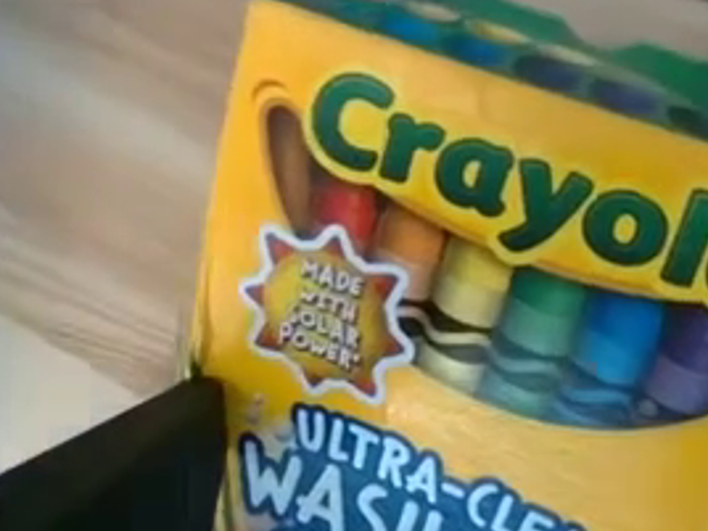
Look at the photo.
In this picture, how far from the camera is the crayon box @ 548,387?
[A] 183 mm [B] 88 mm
B
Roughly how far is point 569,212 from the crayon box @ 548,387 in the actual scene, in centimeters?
1.9 cm.
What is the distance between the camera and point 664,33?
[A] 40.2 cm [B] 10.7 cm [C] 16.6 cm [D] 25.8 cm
B
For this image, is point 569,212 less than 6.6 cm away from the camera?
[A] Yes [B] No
B
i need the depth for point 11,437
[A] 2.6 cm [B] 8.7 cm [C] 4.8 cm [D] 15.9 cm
D
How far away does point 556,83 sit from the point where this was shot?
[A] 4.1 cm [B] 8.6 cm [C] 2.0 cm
B
